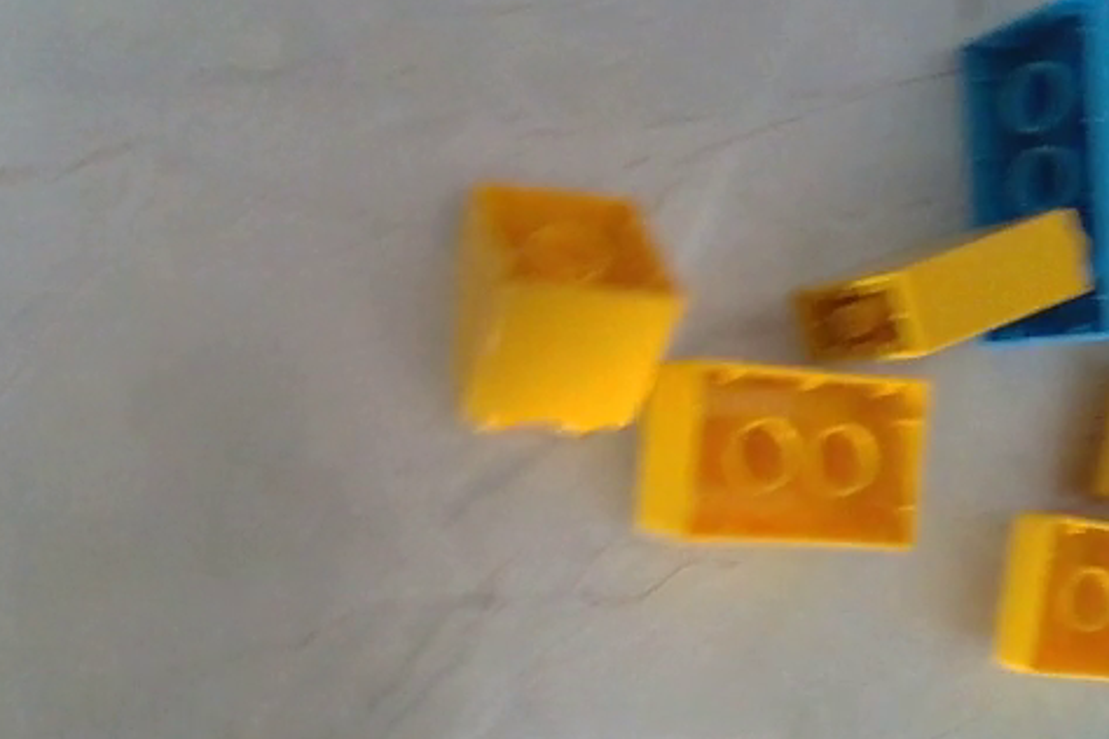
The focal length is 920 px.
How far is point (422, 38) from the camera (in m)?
0.166
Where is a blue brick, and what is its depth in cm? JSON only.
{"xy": [1075, 87], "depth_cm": 17.1}
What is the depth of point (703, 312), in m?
0.182
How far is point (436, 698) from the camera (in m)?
0.175
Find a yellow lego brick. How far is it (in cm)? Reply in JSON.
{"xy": [759, 454], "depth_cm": 16.4}
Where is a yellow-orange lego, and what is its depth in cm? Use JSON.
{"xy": [930, 302], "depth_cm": 15.7}
